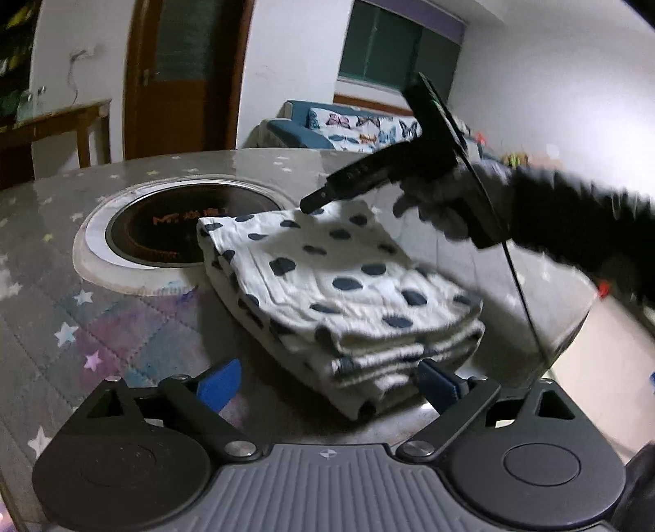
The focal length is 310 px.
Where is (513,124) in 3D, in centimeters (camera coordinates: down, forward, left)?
(-182.9, 256.6, -205.6)

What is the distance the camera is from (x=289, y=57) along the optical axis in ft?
5.865

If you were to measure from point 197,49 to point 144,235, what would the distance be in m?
2.331

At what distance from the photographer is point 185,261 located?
275 millimetres

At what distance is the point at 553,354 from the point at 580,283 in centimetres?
26.8

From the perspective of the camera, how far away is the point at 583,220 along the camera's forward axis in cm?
21.2

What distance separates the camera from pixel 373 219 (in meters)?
0.329

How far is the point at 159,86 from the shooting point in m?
1.656

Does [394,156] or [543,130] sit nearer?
[394,156]

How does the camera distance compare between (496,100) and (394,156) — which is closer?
(394,156)

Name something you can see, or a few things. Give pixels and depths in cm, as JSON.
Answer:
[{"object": "round cooktop", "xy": [164, 233], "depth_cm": 30.9}, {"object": "star-patterned table", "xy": [102, 327], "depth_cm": 18.6}]

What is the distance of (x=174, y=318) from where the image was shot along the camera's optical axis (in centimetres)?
21.1

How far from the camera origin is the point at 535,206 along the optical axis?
240 mm

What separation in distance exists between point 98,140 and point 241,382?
2.344 meters

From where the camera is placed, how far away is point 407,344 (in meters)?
0.174

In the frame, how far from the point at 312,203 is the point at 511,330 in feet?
0.809

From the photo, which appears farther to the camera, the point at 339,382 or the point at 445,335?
the point at 445,335

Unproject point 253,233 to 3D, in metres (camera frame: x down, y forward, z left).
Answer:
(-0.050, 0.268, 0.068)
